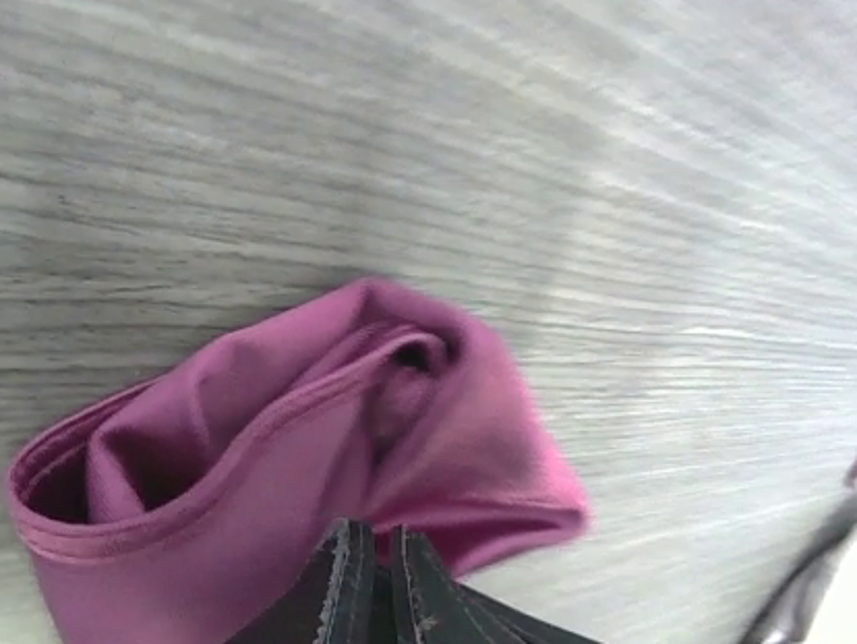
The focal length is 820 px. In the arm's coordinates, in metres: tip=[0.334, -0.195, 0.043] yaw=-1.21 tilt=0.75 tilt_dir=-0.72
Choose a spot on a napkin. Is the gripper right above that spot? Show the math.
Napkin: pixel (292, 456)
Going straight down, the gripper lands at: (336, 505)
Offset right in the image ~ -0.008 m
Offset up in the image ~ 0.013 m
Image right, in the arm's axes = (cos(yaw), sin(yaw)) = (cos(-1.21), sin(-1.21)) = (0.353, -0.936)
Image up, in the arm's axes = (-sin(yaw), cos(yaw)) = (0.936, 0.353)
Move = offset right * image right + offset up * image up = -0.008 * (0.353, -0.936) + 0.013 * (0.936, 0.353) = (0.009, 0.012) m
Target = tip + move = (0.334, -0.195) + (0.009, 0.012) = (0.343, -0.183) m
Distance to move = sqrt(0.009**2 + 0.012**2) = 0.015 m
Lined up (within 0.02 m)? 0.015 < 0.02, so yes
